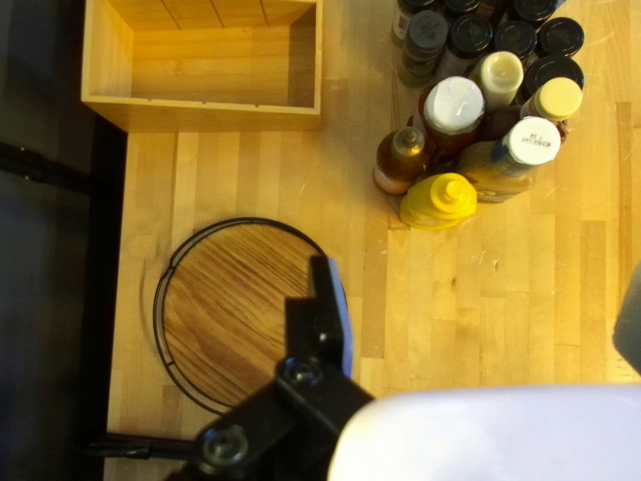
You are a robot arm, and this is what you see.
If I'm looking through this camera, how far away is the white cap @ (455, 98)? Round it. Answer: 51 cm
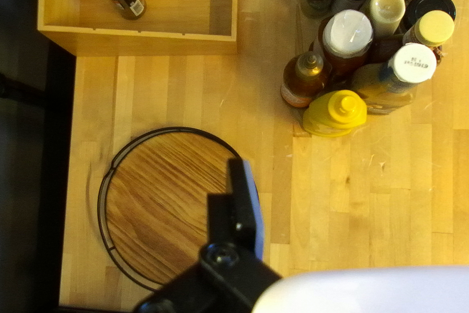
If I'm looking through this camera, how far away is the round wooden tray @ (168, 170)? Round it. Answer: 65 cm
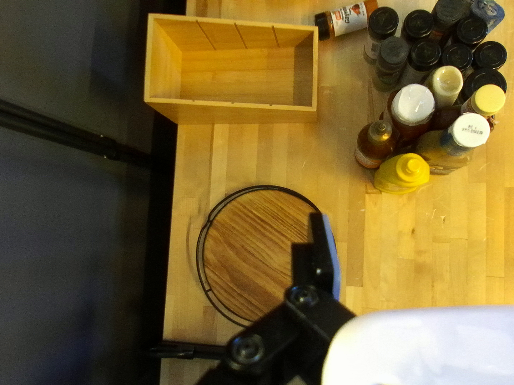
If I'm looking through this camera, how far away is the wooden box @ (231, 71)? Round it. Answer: 70 cm
